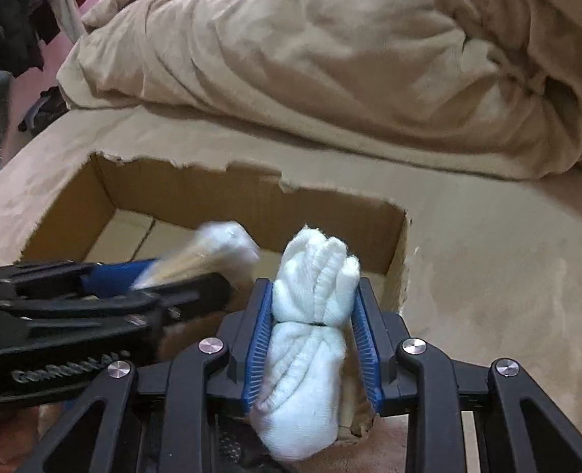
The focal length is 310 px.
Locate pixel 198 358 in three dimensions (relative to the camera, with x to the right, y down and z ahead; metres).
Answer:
(-0.024, 0.031, 0.074)

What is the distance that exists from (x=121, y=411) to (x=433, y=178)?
0.306m

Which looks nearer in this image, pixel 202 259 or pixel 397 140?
pixel 202 259

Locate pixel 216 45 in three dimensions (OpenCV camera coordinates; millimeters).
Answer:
(-97, -232, 329)

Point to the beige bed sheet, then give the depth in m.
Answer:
(546, 304), 0.177 m

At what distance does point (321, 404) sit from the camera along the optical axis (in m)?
0.087

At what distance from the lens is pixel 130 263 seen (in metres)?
0.160

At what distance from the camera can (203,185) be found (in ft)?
0.688

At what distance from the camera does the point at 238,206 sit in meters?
0.212

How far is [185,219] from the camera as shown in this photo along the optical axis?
0.244 metres

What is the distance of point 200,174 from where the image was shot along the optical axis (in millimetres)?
203

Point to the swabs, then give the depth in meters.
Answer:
(215, 248), 0.148 meters

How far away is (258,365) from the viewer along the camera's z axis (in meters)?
0.082

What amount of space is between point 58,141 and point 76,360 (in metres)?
0.568

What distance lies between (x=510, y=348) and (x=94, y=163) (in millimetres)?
354

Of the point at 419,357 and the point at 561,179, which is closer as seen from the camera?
the point at 419,357

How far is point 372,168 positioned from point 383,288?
5.73 inches

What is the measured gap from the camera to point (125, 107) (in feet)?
1.594

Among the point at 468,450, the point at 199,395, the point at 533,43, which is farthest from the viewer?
the point at 533,43

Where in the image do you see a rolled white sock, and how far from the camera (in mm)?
(307, 339), 104 mm
